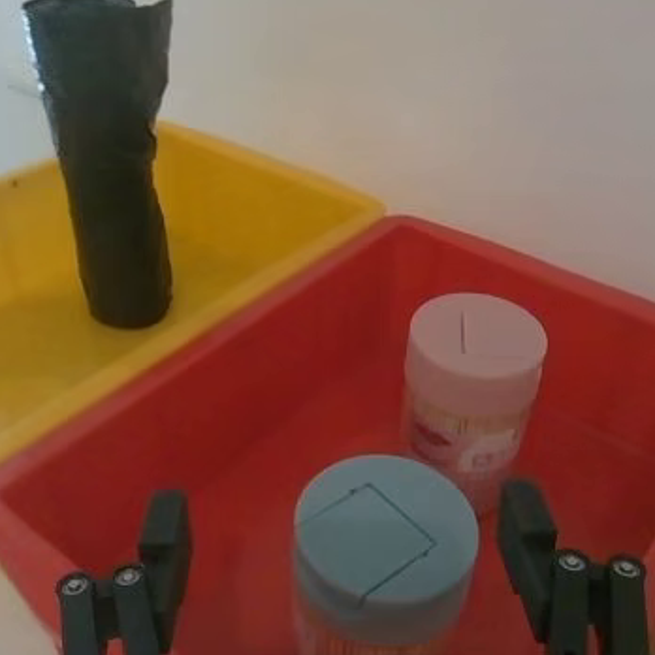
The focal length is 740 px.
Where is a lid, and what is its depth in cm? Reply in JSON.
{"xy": [386, 527], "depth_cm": 19.5}
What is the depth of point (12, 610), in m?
0.264
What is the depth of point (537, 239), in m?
0.396
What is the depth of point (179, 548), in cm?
15.7
